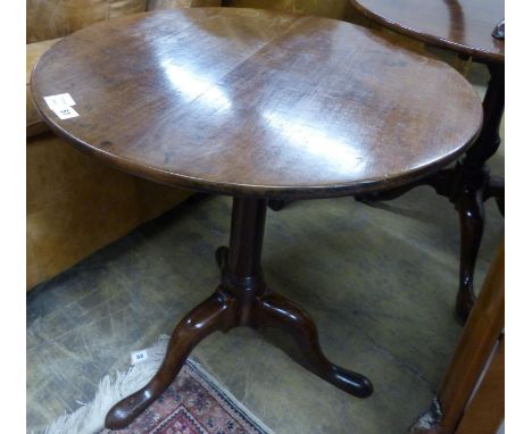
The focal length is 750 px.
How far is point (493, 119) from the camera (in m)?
1.892
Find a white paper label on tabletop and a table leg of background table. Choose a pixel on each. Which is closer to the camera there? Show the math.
White paper label on tabletop: pixel (59, 101), depth ~ 119.2 cm
Table leg of background table: pixel (468, 188), depth ~ 195.0 cm
Comparison: 119.2 < 195.0
Answer: white paper label on tabletop
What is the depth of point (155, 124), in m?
1.161
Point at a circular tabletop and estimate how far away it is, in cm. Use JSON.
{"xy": [257, 103], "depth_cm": 124.1}
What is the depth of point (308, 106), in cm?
124.2
